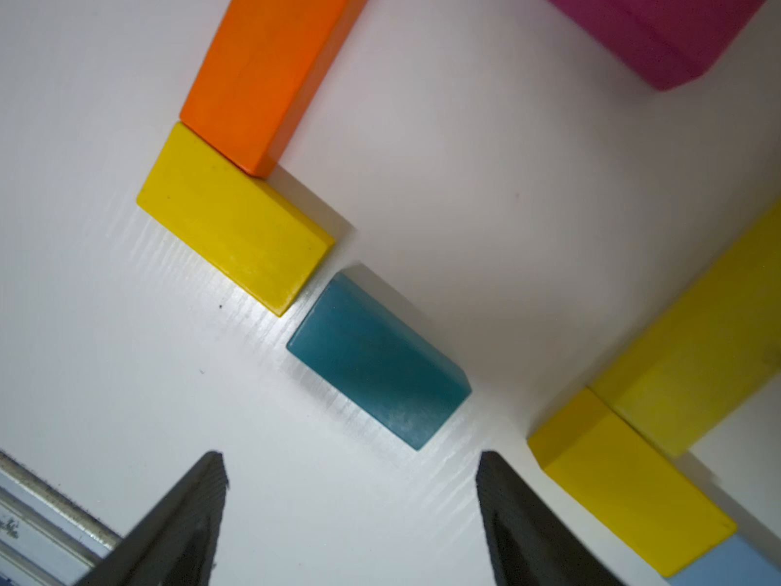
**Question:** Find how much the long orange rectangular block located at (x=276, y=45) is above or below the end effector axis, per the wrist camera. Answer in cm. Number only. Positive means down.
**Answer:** -10.5

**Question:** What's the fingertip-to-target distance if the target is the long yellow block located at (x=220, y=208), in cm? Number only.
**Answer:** 8.6

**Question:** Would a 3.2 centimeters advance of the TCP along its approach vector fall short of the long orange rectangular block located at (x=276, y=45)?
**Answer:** Yes

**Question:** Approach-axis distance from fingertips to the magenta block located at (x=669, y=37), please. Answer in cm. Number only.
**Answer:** 4.1

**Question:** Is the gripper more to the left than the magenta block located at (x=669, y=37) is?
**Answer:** Yes

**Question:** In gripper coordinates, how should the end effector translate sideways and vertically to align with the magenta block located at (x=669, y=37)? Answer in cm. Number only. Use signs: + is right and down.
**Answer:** (8.4, -10.5)

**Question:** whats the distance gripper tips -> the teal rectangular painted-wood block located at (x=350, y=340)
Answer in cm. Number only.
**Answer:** 3.8

